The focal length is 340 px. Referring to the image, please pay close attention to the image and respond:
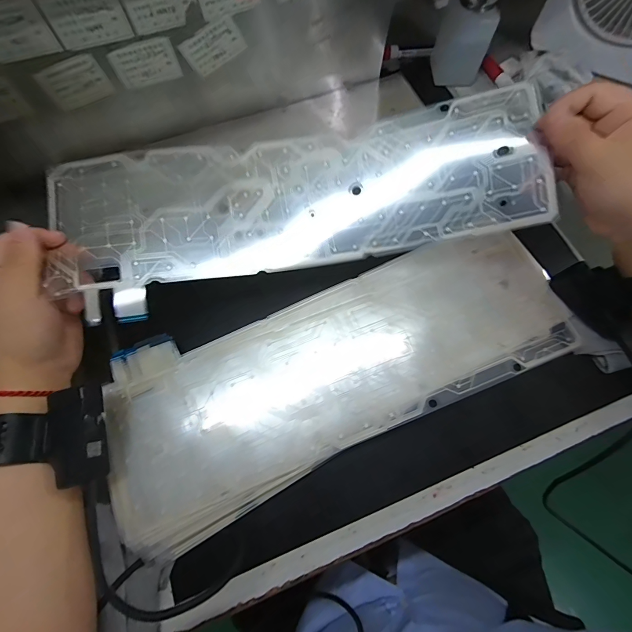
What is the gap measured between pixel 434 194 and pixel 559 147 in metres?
0.099

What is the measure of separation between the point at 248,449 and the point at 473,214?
28.5 centimetres

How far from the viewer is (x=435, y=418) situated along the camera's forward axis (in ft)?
1.048

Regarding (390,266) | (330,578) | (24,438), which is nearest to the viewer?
(24,438)

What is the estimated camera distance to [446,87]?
465mm

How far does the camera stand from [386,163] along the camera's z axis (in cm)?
31.8

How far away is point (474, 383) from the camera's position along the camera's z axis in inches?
12.07

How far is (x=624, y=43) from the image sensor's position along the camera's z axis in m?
0.434

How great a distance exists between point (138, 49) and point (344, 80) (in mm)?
231

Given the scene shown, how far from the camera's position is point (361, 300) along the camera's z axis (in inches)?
13.15

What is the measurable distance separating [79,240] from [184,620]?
314 mm

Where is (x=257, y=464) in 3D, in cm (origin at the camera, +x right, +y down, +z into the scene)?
(-4.9, 12.5, 28.9)

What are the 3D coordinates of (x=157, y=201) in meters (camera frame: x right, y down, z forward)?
(-0.136, -0.098, 0.295)

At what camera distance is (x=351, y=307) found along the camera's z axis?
332 mm

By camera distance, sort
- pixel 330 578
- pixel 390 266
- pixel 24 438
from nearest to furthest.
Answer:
pixel 24 438
pixel 390 266
pixel 330 578

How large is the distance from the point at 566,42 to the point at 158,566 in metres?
0.747

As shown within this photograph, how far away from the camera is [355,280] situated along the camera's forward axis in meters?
0.344

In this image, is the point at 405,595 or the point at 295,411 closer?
the point at 295,411

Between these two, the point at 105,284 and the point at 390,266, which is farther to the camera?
the point at 390,266

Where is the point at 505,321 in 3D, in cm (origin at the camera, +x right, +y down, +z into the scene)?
(18.2, 0.5, 32.9)

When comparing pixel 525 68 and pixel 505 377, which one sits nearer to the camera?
pixel 505 377

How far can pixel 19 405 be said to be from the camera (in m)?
0.258

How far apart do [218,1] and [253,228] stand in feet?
0.684
